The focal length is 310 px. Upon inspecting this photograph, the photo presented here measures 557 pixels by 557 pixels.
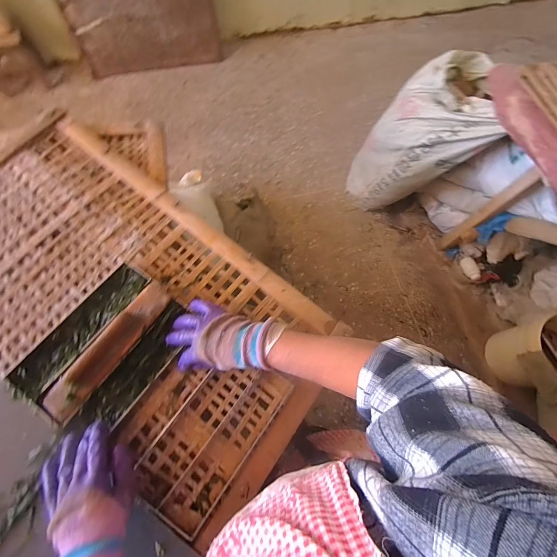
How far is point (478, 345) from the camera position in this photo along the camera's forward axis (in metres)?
1.54

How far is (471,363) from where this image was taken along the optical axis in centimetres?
148.9

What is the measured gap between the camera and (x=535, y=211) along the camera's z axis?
1242 mm

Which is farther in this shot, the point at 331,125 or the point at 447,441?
the point at 331,125

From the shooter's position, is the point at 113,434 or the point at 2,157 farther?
the point at 2,157

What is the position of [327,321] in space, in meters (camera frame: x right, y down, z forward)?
(0.087, 0.076, 0.546)

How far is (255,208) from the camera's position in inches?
60.66

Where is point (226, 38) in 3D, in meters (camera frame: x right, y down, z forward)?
(-0.344, -1.584, 2.017)

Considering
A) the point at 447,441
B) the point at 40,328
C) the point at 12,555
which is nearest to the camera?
the point at 447,441

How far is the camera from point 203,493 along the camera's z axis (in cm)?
45.0

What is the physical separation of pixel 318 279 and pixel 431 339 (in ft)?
2.06

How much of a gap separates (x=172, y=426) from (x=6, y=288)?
0.38 meters

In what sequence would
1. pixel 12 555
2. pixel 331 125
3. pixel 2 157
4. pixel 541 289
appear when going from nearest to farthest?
pixel 12 555 < pixel 2 157 < pixel 541 289 < pixel 331 125

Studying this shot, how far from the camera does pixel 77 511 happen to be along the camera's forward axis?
0.35 metres

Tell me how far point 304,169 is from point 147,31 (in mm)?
1250

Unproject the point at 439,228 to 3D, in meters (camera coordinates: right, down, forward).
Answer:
(0.897, -0.279, 1.703)

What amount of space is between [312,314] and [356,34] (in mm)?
2544

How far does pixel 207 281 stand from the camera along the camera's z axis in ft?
1.84

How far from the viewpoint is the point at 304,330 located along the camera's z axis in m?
0.55

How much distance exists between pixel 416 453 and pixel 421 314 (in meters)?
1.51

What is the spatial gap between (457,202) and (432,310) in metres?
0.58

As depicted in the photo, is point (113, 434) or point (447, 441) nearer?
point (447, 441)

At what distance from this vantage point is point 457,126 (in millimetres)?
1150
